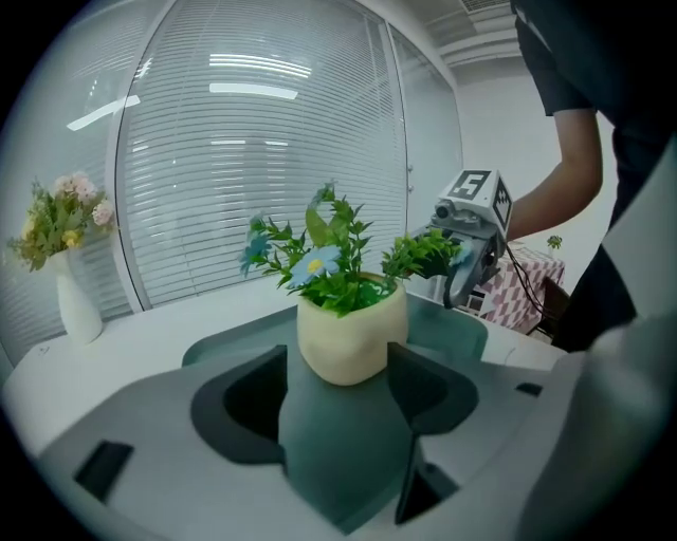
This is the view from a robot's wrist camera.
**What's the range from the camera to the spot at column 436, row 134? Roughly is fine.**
The spot at column 436, row 134 lies at roughly 29 in from the camera.

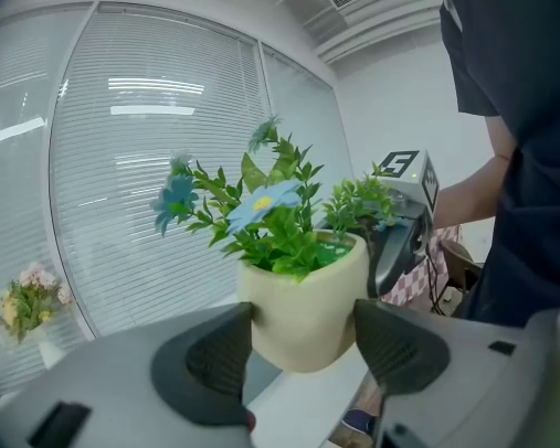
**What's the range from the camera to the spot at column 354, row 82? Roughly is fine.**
The spot at column 354, row 82 lies at roughly 54 in from the camera.

